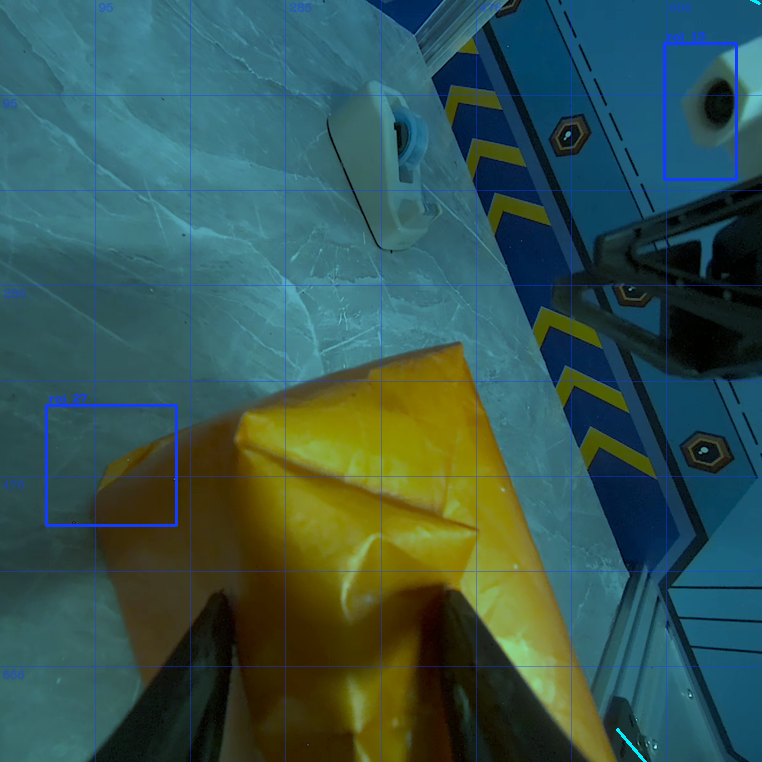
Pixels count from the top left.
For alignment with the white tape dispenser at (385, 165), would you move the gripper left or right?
right
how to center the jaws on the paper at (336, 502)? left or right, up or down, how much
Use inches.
right 0.0 and up 1.2
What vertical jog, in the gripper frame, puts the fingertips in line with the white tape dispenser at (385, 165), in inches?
up 2.9
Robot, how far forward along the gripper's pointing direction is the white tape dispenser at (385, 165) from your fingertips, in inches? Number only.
12.3
